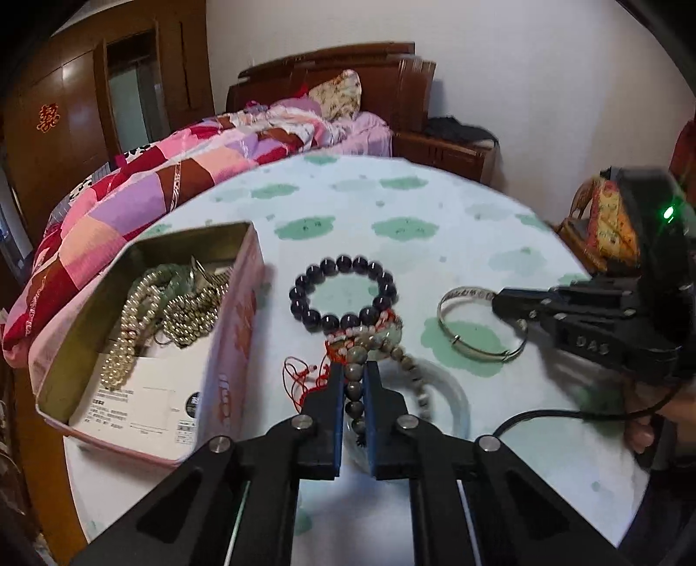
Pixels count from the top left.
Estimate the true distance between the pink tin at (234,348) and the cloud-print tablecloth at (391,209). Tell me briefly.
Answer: Roughly 24.0 cm in a straight line.
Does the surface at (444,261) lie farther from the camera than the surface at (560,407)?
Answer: Yep
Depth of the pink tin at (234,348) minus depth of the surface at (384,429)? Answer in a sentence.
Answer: The gap is 6.6 cm.
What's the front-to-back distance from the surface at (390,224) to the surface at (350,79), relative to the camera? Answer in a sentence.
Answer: My estimate is 93.7 cm.
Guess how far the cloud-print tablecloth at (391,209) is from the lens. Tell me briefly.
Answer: Roughly 30.4 cm from the viewpoint.
